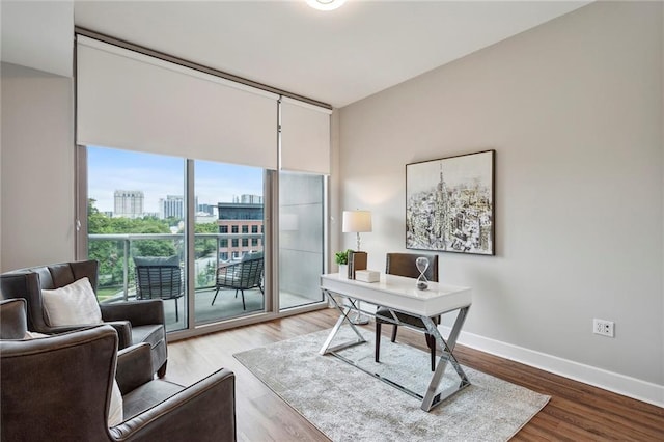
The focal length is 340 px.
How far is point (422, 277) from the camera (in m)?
2.615
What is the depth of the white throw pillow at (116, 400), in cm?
111.8
